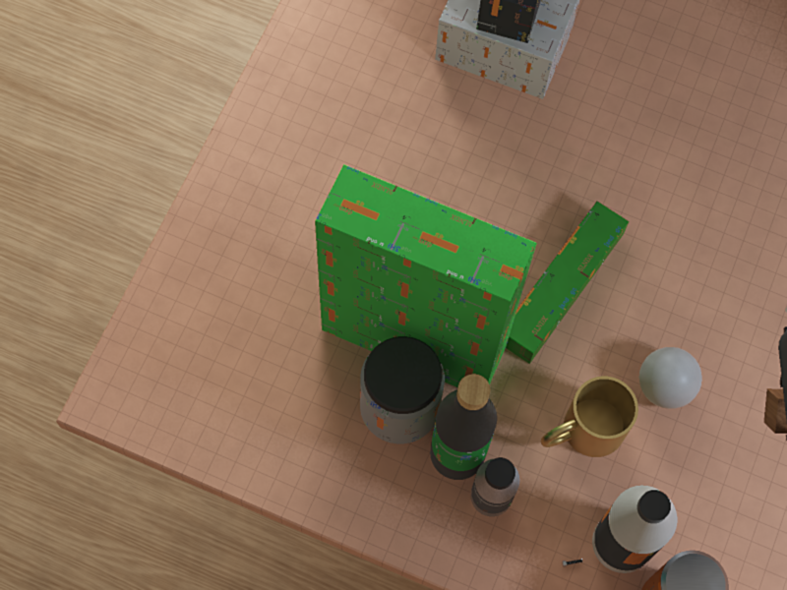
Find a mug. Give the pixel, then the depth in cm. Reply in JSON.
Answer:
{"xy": [599, 416], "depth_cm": 158.5}

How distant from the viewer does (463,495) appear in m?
1.554

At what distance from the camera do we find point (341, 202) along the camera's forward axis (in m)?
1.343

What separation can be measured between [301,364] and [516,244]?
366mm

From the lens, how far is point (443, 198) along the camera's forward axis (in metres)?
1.678

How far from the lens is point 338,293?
4.869ft

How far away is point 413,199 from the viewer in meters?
1.346

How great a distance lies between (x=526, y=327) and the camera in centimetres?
158.3

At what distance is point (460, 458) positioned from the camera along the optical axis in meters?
1.475

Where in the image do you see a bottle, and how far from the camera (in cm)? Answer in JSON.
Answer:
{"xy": [635, 529], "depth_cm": 139.8}

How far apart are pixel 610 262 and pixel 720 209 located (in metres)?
0.147

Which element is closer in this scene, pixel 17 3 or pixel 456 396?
pixel 456 396

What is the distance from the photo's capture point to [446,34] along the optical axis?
1.682 metres

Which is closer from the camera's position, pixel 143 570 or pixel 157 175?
pixel 143 570

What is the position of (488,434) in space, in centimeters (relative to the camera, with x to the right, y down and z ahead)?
(9.3, 13.7, 143.0)

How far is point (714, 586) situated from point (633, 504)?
11.3 cm

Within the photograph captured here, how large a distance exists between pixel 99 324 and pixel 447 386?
3.006 feet

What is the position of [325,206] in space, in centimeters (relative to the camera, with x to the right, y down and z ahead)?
(-6.3, -8.2, 134.1)
